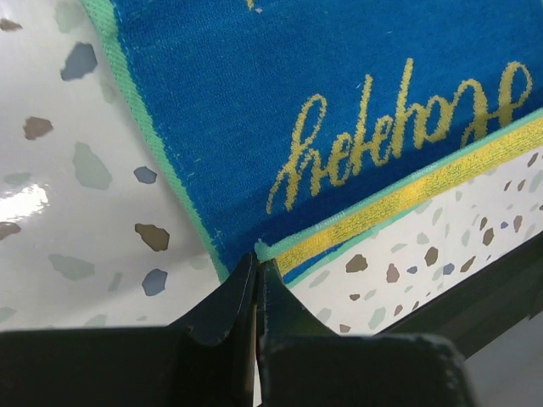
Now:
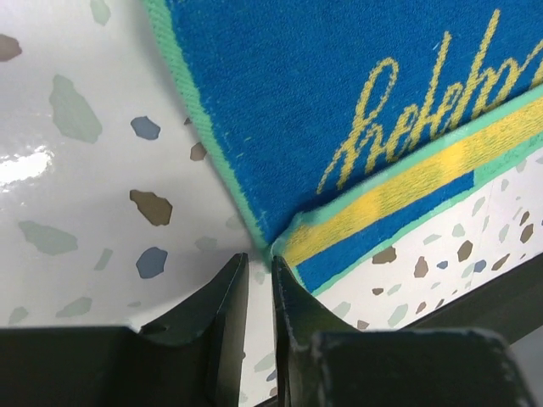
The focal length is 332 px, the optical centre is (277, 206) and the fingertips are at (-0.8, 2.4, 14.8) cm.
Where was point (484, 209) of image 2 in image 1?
[443, 218]
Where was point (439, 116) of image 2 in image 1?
[377, 144]
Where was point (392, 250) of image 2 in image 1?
[362, 259]
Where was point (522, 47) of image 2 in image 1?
[444, 87]
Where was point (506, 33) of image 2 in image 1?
[423, 76]
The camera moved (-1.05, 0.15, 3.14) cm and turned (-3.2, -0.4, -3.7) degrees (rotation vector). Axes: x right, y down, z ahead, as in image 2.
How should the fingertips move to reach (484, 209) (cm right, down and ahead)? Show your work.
Match in image 1: (443, 218)
Lens distortion: small
Corrected for the turn = (443, 218) rotated by (3.2, 0.4, 3.7) degrees = (445, 210)
Shift in x = 445 - 484 = -39 px
Pixels from centre = 445 - 277 = 168 px
Depth = (focal length × move right - pixels from centre × move ahead) / shift = (332 × (-1.05) - 168 × 3.14) / (-39) = (-348.6 - 527.52) / (-39) = -876.12 / (-39) = 22.5 cm
Right of the camera ≈ 14.2 cm
Down from the camera ≈ 0.2 cm
Offset = (right, down, depth) - fingertips = (14.2, 0.2, 22.5) - (-0.8, 2.4, 14.8) = (15.0, -2.2, 7.7) cm
Between the fingers? no
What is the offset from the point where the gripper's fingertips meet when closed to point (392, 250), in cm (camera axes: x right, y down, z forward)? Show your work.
Match in image 1: (362, 259)
Lens distortion: small
Corrected for the turn = (362, 259) rotated by (3.2, 0.4, 3.7) degrees = (361, 246)
Shift in x = 361 - 392 = -31 px
Pixels from centre = 361 - 277 = 84 px
Depth = (focal length × move right - pixels from centre × move ahead) / shift = (332 × (-1.05) - 84 × 3.14) / (-31) = (-348.6 - 263.76) / (-31) = -612.36 / (-31) = 19.8 cm
Right of the camera = (x - centre x) × depth / focal length = (392 - 277) × 19.8 / 332 = 6.9 cm
Down from the camera = (y - centre y) × depth / focal length = (250 - 206) × 19.8 / 332 = 2.6 cm
Offset = (right, down, depth) - fingertips = (6.9, 2.6, 19.8) - (-0.8, 2.4, 14.8) = (7.7, 0.2, 5.0) cm
Between the fingers? no
